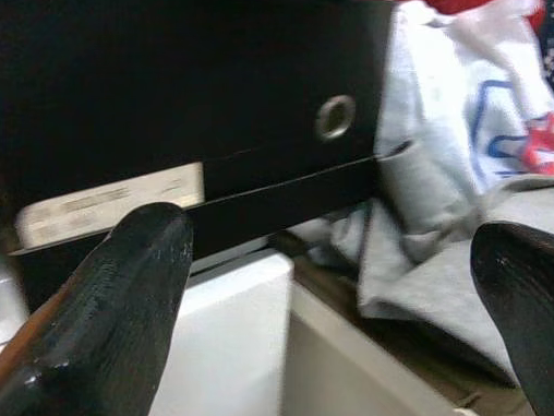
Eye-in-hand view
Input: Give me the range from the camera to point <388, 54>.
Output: ~24.8 cm.
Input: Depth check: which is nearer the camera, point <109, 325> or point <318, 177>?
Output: Point <109, 325>.
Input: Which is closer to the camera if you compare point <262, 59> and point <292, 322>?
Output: Point <262, 59>.
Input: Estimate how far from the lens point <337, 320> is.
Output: ~25.2 cm.
